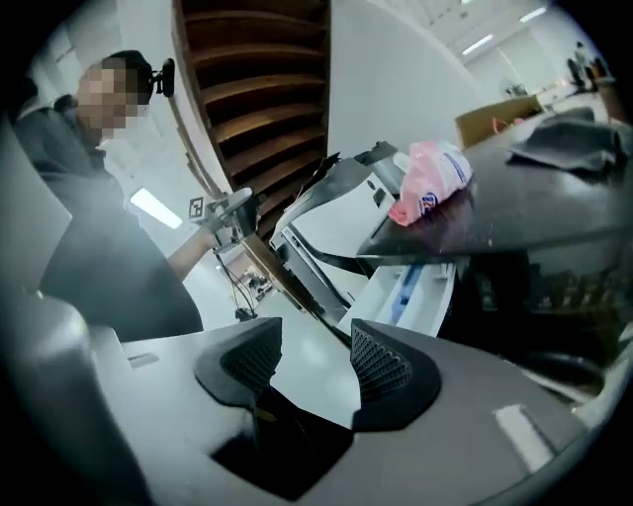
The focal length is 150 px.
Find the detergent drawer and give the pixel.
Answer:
(415, 292)

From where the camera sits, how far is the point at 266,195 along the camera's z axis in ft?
5.107

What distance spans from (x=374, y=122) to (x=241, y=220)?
5.012ft

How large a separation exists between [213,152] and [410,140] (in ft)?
5.244

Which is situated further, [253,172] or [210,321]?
[210,321]

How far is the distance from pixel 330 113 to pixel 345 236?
1567mm

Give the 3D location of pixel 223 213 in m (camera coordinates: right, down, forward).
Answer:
(-0.226, -0.081, 0.317)

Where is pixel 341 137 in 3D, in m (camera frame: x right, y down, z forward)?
(0.263, -1.220, 1.423)

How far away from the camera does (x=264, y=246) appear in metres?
1.534

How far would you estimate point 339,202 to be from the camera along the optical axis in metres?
0.526

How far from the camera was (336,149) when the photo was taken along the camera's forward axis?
1.568 meters

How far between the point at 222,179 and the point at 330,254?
112.6 cm

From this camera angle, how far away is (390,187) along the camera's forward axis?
0.984 metres

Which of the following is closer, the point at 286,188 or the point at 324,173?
the point at 324,173

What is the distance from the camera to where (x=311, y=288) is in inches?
34.92

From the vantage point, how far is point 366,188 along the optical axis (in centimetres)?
59.1

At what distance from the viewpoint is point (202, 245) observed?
33.2 cm

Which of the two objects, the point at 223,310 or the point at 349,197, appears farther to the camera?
the point at 223,310
